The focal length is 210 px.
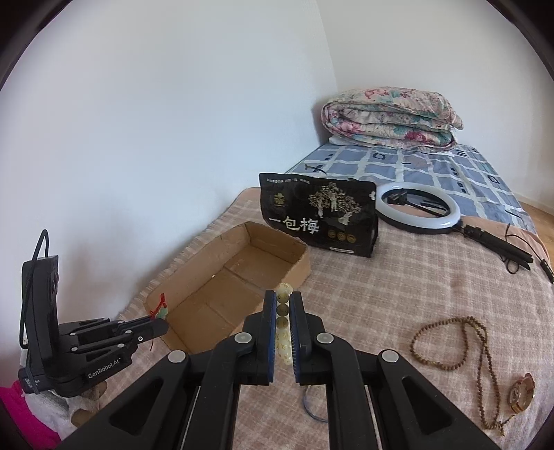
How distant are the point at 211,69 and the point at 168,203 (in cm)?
39.9

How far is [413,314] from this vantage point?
25.8 centimetres

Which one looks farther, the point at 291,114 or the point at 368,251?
the point at 291,114

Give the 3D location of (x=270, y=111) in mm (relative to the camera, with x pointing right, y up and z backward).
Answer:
(-29, 480, -692)

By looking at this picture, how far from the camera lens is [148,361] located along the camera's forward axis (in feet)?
0.898

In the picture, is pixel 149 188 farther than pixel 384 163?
No

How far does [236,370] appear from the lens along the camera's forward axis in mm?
64

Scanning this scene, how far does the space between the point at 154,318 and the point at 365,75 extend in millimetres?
1616

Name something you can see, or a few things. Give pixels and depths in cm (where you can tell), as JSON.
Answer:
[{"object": "white ring light", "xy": [419, 209]}, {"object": "black printed packet", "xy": [318, 218], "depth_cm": 39.0}, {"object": "brown-strapped wristwatch", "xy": [521, 393]}]

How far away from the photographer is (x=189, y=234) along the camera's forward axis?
526 millimetres

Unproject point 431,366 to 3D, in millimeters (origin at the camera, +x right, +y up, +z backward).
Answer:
(201, -164, -188)

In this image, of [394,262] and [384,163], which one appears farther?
[384,163]

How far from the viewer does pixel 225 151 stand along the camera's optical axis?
0.572m

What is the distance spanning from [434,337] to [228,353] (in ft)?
0.977

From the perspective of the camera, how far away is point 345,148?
95.8cm

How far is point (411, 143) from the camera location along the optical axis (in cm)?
81.8

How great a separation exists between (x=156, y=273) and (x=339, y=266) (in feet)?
1.371

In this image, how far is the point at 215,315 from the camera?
0.328 m
